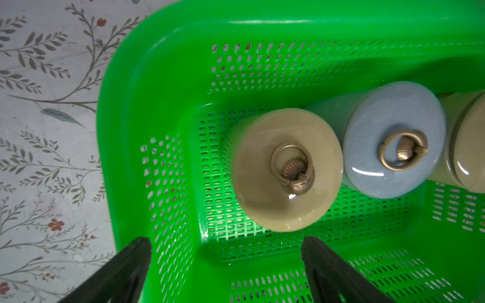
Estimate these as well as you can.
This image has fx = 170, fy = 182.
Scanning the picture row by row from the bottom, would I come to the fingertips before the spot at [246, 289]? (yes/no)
no

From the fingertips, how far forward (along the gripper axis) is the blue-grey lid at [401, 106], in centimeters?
4.7

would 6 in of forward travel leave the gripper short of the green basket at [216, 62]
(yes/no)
no

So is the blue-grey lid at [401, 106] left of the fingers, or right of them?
right

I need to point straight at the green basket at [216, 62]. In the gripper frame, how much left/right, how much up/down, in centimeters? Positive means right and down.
[-1.0, -8.6]

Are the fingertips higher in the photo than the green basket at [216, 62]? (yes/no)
no

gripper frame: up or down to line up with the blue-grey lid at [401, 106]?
up

